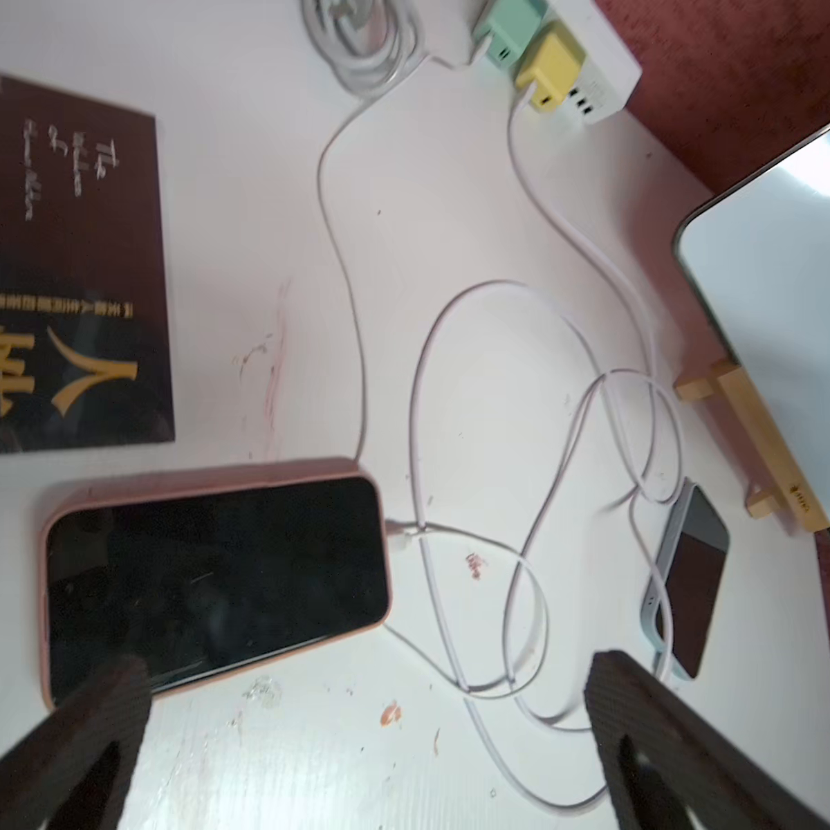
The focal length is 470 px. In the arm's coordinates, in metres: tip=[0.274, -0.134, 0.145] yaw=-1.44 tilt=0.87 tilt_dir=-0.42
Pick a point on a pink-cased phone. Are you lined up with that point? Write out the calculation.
Pink-cased phone: at (212, 575)
Where the gripper would land, going straight down: (210, 600)
Error right in the picture ≈ -0.001 m
Error up in the picture ≈ 0.009 m
Picture right, in the arm's axes = (cos(yaw), sin(yaw)) = (cos(-1.44), sin(-1.44)) = (0.130, -0.991)
Picture up, in the arm's axes = (-sin(yaw), cos(yaw)) = (0.991, 0.130)
Move = error right × picture right + error up × picture up = -0.001 × (0.130, -0.991) + 0.009 × (0.991, 0.130) = (0.009, 0.002) m
New position = tip + move = (0.274, -0.134) + (0.009, 0.002) = (0.283, -0.132) m
Distance to move = √(0.009² + 0.002²) = 0.009 m
Lined up (within 0.02 m)? 0.009 < 0.02, so yes
